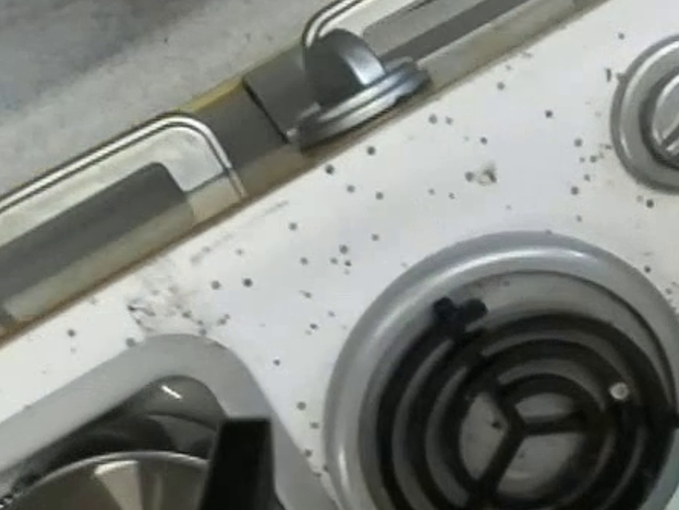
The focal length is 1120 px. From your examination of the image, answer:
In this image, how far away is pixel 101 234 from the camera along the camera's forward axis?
0.50 m

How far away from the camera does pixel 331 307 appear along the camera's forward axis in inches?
15.43

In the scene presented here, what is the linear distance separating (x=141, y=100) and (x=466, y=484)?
63.5 centimetres

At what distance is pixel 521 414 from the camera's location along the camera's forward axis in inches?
15.57

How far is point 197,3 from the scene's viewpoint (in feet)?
3.08

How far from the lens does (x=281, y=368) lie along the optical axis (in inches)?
15.50

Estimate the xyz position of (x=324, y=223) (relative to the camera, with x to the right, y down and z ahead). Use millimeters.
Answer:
(-5, -10, 387)

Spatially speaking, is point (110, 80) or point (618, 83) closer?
point (618, 83)

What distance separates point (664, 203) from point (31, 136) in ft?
2.21

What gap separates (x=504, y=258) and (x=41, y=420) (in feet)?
0.55

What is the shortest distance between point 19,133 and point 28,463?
594mm

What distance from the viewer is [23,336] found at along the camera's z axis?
0.38 m

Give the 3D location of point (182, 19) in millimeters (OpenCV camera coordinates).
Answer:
(-128, -192, 941)

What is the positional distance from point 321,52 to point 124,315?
0.13 m

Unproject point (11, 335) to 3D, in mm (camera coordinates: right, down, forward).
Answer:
(-112, 28, 388)

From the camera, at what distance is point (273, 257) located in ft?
1.27

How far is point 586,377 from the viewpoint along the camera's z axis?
0.39m

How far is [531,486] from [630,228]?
100 mm

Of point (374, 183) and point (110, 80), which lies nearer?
point (374, 183)

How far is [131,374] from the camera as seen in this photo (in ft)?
1.27
